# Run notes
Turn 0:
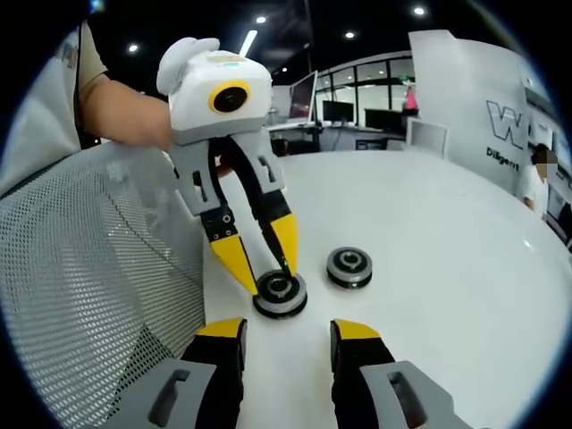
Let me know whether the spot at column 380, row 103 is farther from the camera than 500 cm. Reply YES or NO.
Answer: NO
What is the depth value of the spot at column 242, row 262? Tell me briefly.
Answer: Roughly 12.4 cm from the viewpoint.
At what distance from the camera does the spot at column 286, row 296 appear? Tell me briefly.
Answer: Maybe 13.4 cm.
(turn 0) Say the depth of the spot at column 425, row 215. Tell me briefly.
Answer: Estimated at 26.1 cm.
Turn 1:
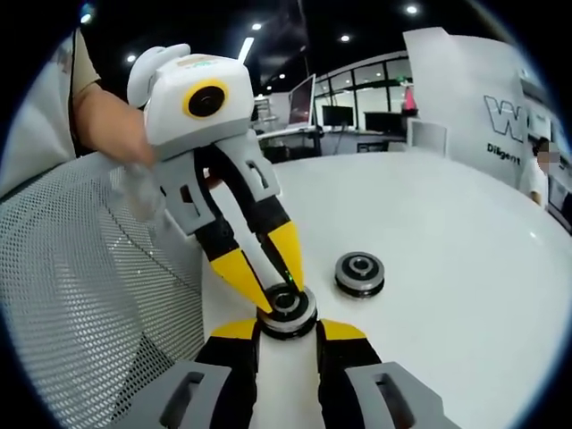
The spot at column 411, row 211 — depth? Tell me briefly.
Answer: About 25.6 cm.
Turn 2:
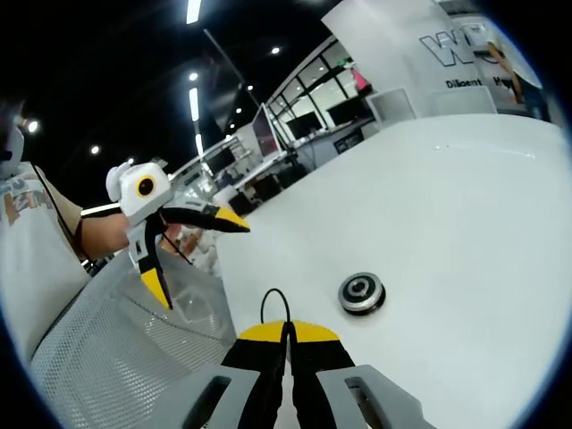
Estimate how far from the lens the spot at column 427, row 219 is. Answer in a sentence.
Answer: That's 19.9 cm.
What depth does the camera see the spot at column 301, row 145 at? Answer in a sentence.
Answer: I'd estimate 225.2 cm.
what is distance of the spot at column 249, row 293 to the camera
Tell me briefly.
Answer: Depth: 26.4 cm.
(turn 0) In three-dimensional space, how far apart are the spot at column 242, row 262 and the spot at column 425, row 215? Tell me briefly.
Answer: Estimated: 30.1 cm.
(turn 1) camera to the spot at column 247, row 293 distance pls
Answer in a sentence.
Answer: The camera is 10.9 cm from the spot at column 247, row 293.
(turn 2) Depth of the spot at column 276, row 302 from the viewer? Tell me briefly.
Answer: 22.2 cm or so.
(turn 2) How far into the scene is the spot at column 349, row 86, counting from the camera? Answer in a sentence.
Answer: It's 236.1 cm away.
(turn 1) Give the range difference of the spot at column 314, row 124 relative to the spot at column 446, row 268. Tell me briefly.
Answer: About 55.0 cm further away.
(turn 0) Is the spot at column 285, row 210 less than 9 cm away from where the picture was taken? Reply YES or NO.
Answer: NO
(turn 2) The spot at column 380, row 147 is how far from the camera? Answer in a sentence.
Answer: The depth is 58.0 cm.
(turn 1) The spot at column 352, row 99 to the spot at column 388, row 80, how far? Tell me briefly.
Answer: Just about 89.6 cm.
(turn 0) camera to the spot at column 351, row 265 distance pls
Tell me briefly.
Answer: Close to 15.3 cm.
